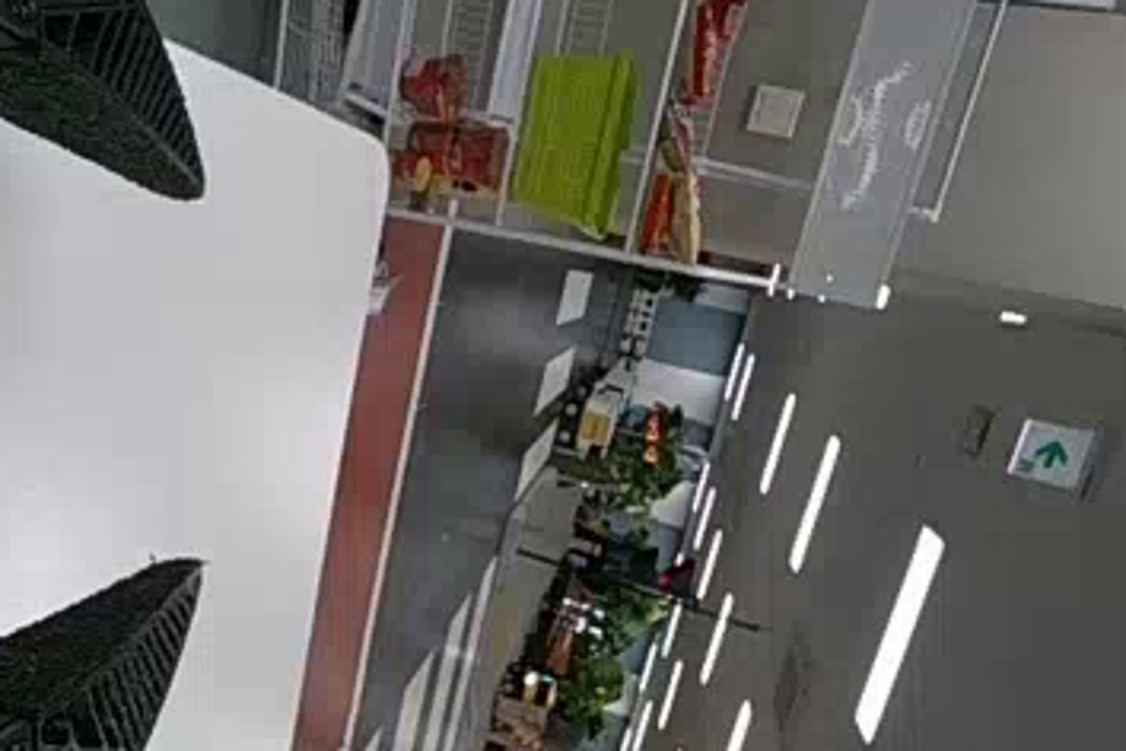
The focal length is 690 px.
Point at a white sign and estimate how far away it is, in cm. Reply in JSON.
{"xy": [1054, 447], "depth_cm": 260.1}
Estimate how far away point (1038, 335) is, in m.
3.265
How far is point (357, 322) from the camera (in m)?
0.530
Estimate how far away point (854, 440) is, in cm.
567.8
